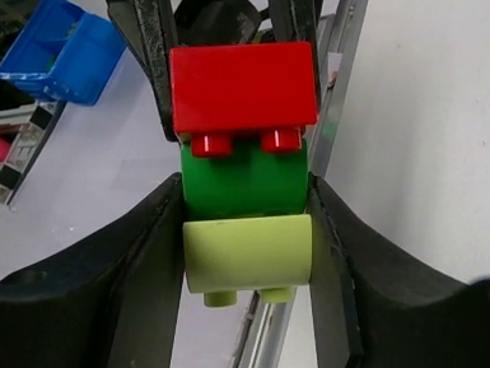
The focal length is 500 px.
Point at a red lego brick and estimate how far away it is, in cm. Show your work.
Location: (255, 89)
Edge pixels: (173, 103), (316, 96)
Apparent span = √((316 − 173)² + (103 − 96)²) = 143 px
Actual span ≈ 3.1 cm
Distance = focal length × actual span / apparent span = 500 × 3.1 / 143 = 10.8 cm
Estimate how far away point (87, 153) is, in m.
0.706
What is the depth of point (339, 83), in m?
0.501
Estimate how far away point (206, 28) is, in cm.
42.3
